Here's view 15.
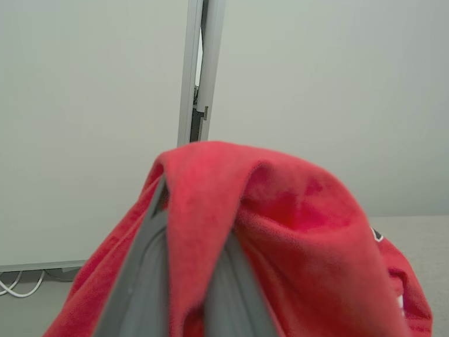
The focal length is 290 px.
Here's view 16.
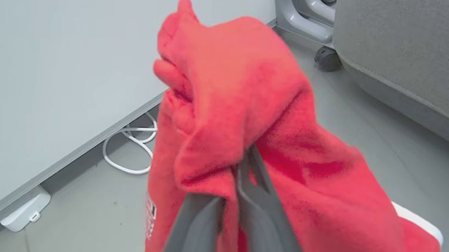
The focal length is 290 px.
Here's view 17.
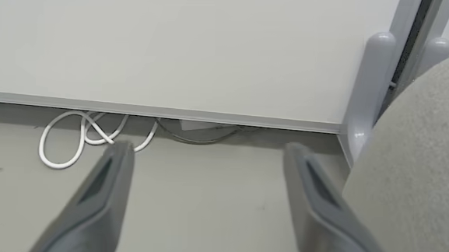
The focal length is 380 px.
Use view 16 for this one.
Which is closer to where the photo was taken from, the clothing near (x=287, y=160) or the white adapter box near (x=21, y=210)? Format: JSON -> {"estimate": "clothing"}
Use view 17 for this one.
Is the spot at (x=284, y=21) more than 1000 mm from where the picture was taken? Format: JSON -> {"estimate": false}
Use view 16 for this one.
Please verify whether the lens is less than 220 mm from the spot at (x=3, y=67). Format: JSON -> {"estimate": false}
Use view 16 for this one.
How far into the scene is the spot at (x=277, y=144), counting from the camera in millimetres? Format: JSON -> {"estimate_mm": 98}
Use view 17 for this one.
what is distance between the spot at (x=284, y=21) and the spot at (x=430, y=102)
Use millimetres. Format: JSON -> {"estimate_mm": 307}
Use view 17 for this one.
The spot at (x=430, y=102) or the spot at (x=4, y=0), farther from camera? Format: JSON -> {"estimate": "spot at (x=4, y=0)"}
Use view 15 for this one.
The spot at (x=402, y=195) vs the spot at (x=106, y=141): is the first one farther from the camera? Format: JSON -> {"estimate": true}
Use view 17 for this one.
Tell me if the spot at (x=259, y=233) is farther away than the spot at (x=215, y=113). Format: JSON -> {"estimate": false}
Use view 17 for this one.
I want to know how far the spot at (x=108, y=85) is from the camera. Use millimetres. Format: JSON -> {"estimate_mm": 616}
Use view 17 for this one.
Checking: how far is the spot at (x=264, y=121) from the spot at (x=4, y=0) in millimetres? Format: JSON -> {"estimate_mm": 437}
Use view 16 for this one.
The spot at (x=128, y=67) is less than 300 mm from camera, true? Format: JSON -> {"estimate": false}
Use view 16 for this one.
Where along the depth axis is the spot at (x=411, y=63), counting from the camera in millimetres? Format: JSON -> {"estimate_mm": 394}
